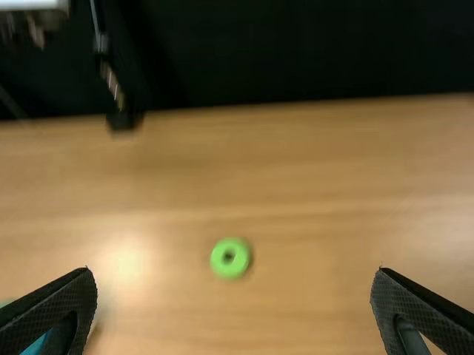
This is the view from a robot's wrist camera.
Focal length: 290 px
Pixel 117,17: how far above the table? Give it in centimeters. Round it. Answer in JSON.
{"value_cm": 14}
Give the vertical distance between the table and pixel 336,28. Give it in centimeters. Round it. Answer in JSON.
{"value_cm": 9}
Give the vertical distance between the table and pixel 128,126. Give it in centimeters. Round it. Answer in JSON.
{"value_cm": 2}
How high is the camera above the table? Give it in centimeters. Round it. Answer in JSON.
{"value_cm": 39}
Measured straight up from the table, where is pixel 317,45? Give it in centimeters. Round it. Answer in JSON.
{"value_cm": 6}
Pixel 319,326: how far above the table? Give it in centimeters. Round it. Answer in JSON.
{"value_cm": 0}
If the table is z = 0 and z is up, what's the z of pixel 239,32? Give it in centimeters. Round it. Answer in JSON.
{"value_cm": 9}
